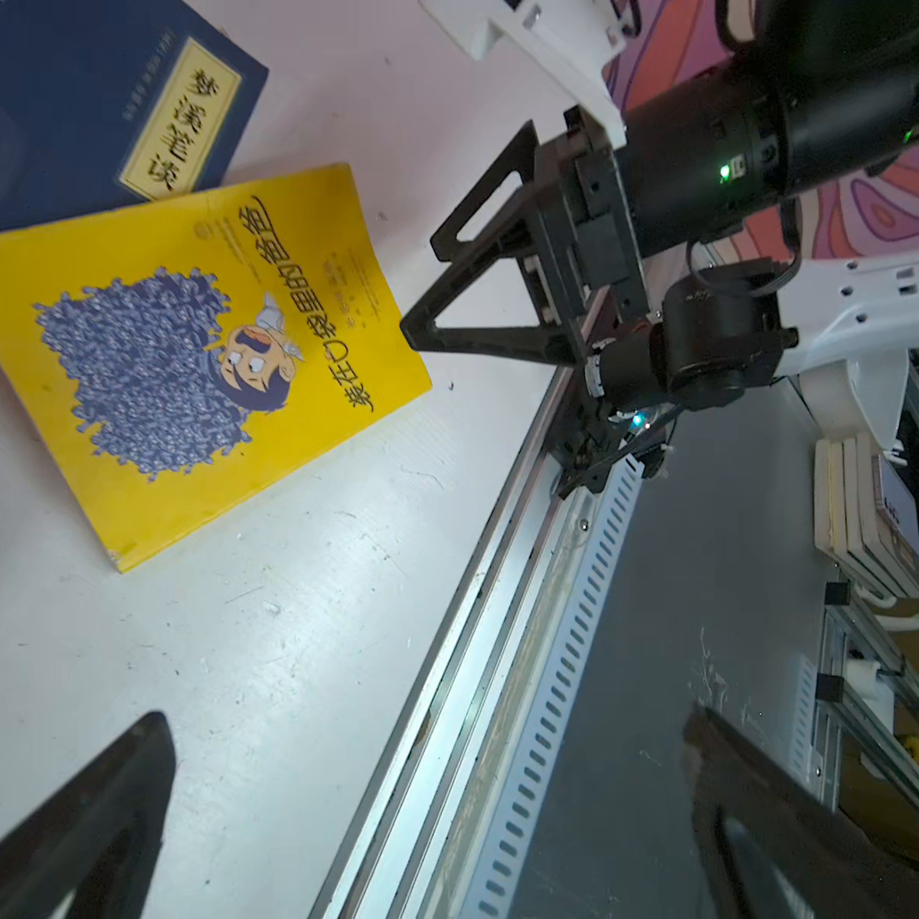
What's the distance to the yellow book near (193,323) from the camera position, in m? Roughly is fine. 0.26 m
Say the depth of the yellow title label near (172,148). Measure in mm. 277 mm
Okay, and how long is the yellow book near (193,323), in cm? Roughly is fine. 21 cm
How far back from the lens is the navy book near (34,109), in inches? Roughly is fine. 10 in
